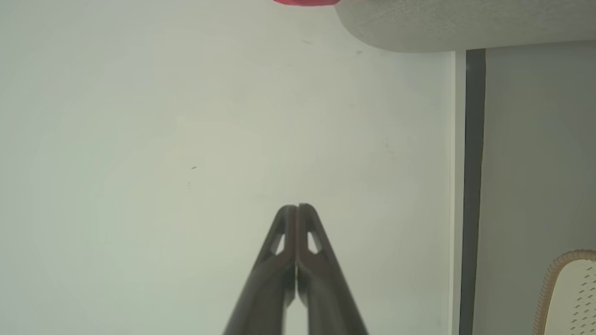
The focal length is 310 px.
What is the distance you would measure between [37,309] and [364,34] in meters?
0.77

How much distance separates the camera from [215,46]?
537 millimetres

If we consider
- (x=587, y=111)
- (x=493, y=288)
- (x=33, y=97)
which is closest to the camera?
(x=587, y=111)

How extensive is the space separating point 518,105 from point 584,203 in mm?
187

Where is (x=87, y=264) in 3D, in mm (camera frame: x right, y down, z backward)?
(-402, 184, -584)

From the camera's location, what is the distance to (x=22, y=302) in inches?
22.99

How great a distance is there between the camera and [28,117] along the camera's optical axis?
0.51 m

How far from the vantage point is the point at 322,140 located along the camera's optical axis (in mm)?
595

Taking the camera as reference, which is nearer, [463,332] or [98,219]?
[98,219]

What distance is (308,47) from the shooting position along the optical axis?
1.831 ft

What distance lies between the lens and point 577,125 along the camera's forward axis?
0.42 meters

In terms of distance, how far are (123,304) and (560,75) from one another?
0.86m

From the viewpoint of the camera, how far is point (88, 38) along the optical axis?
50.5 cm

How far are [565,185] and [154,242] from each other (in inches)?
27.68

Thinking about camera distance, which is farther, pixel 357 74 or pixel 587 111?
pixel 357 74

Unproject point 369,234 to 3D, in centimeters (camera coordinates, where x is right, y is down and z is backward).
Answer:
(15.4, 14.4, -65.4)

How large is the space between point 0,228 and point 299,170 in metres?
0.55

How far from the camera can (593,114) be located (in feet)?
1.31

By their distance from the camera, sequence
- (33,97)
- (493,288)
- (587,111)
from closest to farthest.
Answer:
(587,111) → (33,97) → (493,288)

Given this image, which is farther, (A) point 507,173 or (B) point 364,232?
(B) point 364,232

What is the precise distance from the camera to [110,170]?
55.3 cm

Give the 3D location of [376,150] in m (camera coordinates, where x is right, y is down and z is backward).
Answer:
(0.154, -0.032, -0.615)

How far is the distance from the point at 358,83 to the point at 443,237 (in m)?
0.39
